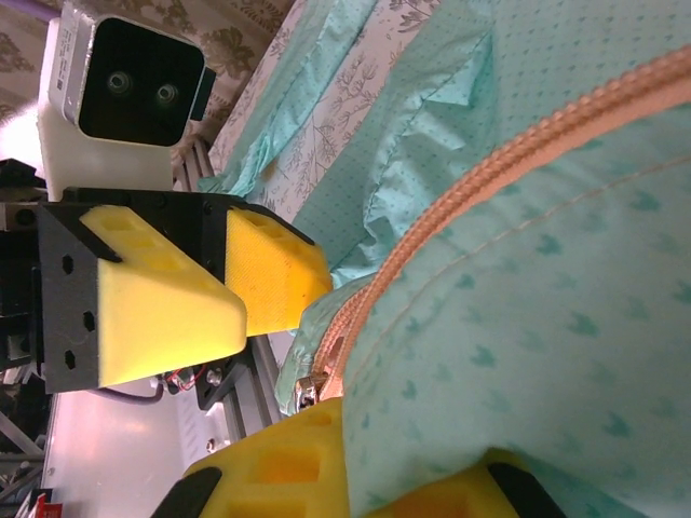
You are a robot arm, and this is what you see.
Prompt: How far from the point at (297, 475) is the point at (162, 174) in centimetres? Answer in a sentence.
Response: It's about 14.8 cm.

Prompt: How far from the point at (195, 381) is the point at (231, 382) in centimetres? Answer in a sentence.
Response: It's about 5.0 cm.

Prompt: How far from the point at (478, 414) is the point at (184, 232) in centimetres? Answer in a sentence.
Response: It's about 15.5 cm.

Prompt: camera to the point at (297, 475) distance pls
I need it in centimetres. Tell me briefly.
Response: Estimated at 6.6 cm.

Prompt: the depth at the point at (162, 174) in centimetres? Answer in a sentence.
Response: I'd say 17.6 cm.

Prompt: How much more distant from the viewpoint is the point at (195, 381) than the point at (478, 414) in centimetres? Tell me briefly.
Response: Approximately 29.9 cm.

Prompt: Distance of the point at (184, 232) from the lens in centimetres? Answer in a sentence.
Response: It's about 17.8 cm away.

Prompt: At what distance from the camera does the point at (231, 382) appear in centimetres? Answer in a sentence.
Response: Its depth is about 32.1 cm.

